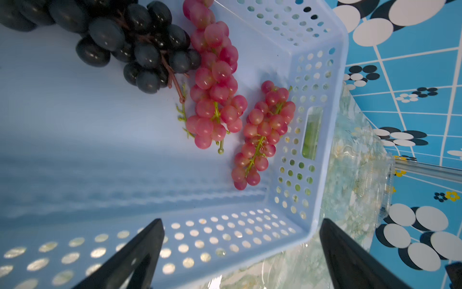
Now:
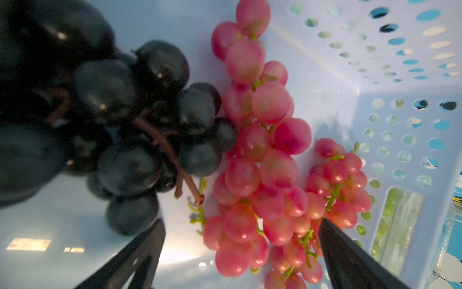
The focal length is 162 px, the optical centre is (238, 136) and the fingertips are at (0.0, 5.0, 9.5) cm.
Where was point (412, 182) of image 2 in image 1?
[318, 101]
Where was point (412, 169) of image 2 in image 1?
[318, 93]
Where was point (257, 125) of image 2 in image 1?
[210, 52]
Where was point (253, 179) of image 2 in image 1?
[209, 76]
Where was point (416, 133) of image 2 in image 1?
[319, 71]
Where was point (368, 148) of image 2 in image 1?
[297, 88]
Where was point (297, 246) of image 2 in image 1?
[250, 145]
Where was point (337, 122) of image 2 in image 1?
[277, 74]
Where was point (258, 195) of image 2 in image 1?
[213, 88]
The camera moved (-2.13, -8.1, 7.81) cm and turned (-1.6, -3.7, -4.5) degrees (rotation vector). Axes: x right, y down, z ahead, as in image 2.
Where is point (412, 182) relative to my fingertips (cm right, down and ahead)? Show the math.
Match in image 1: (318, 101)
Lens distortion: small, but non-square pixels can throw off triangulation
Depth by eye ≈ 14.2 cm
Right of the camera = (x − centre x) × depth / focal length = (412 − 238) × 14.2 / 162 = 15.3 cm
Down from the camera = (y − centre y) × depth / focal length = (182 − 136) × 14.2 / 162 = 4.0 cm
Offset = (right, down, depth) − fingertips = (15.3, 4.0, 14.2) − (0.0, 5.0, 9.5) = (15.3, -1.0, 4.7) cm
Between the fingers? no
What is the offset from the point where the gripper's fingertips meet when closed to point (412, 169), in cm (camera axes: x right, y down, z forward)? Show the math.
Match in image 1: (318, 93)
Lens distortion: small
Corrected for the turn = (318, 93) rotated by (1.6, 3.7, 4.5) degrees = (336, 94)
Shift in x = 336 − 412 = -76 px
Pixels from centre = 336 − 238 = 98 px
Depth = (focal length × move right − pixels from centre × move ahead) / shift = (162 × (-2.13) − 98 × 7.81) / (-76) = (-345.06 − 765.38) / (-76) = -1110.44 / (-76) = 14.6 cm
Right of the camera = (x − centre x) × depth / focal length = (412 − 238) × 14.6 / 162 = 15.7 cm
Down from the camera = (y − centre y) × depth / focal length = (169 − 136) × 14.6 / 162 = 3.0 cm
Offset = (right, down, depth) − fingertips = (15.7, 3.0, 14.6) − (0.0, 5.0, 9.5) = (15.7, -2.0, 5.1) cm
Between the fingers? no
